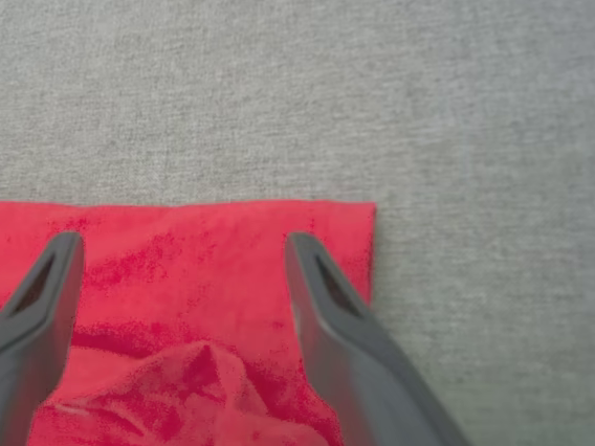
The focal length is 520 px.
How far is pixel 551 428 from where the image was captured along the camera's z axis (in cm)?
13.3

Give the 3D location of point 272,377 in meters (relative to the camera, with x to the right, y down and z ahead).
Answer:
(-0.007, 0.041, 0.137)

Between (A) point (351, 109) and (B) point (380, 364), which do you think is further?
(A) point (351, 109)

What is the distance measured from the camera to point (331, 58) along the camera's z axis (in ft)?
0.59

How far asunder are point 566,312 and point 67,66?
0.19 metres

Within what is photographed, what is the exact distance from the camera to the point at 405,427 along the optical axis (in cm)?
7.1

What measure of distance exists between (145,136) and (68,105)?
4.2 cm

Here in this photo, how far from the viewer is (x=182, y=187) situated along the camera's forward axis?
0.543 ft

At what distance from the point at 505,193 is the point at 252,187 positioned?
0.07 meters

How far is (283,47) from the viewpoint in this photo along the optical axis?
7.28 inches

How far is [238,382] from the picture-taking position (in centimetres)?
13.2

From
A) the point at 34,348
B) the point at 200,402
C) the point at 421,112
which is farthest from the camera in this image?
the point at 421,112

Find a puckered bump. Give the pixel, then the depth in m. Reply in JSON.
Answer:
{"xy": [233, 433], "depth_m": 0.127}

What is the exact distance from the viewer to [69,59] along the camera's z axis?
20.2cm

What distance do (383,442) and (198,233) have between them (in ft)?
0.30

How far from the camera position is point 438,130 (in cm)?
16.3

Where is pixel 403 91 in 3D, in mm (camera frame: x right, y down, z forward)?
(32, -41, 170)

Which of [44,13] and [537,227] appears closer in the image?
[537,227]
